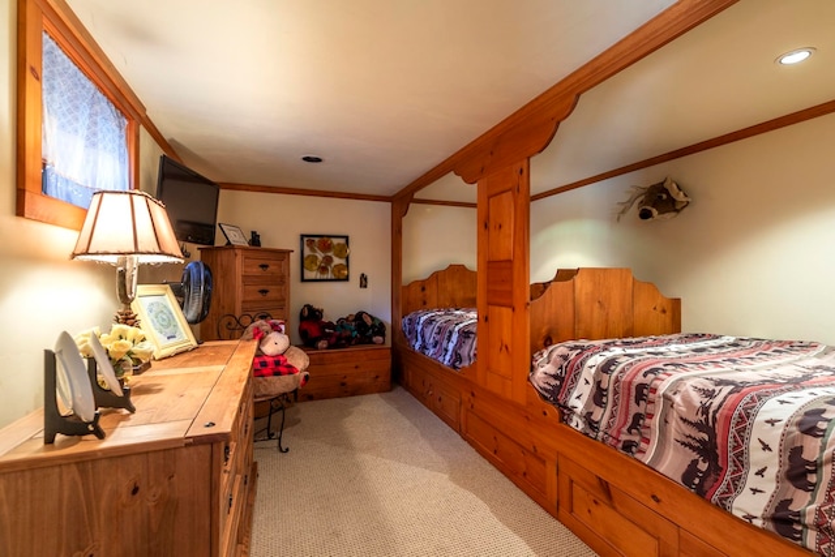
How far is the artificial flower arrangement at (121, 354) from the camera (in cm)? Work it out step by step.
Opposite edges: (79, 351), (153, 351)
True size ≈ 21.5 cm
Size in pixels = 153 - 79 = 74 px
Focal length ≈ 370 px
Depth = focal length * true size / size in pixels = 370 * 21.5 / 74 = 107.5 cm
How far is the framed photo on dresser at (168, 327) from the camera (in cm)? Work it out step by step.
Opposite edges: (142, 284), (174, 355)
True size ≈ 34.6 cm
Size in pixels = sqrt((174 - 142)^2 + (355 - 284)^2) = 78 px
Depth = focal length * true size / size in pixels = 370 * 34.6 / 78 = 164.1 cm
